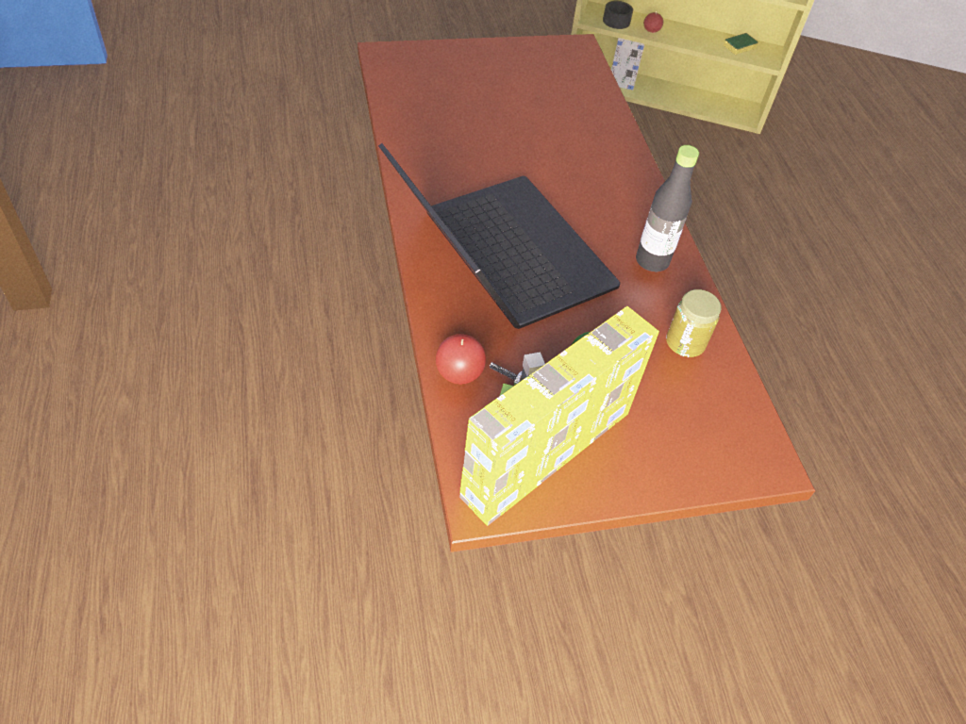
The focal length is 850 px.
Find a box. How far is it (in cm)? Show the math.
Position in the image: (554, 414)
Opposite edges: (461, 485), (655, 330)
Span in pixels = sqrt((655 - 461)^2 + (485 - 330)^2) = 248 px
Actual span ≈ 32.5 cm
Depth = focal length * actual span / span in pixels = 850 * 32.5 / 248 = 111.4 cm
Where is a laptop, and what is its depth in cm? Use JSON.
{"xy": [519, 249], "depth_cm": 144.7}
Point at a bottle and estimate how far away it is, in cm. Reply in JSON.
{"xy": [668, 214], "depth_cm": 135.7}
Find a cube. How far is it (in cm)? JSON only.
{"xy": [532, 363], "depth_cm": 117.4}
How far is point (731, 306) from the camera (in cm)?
244.4
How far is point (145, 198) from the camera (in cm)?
252.4
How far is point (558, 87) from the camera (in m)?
1.769
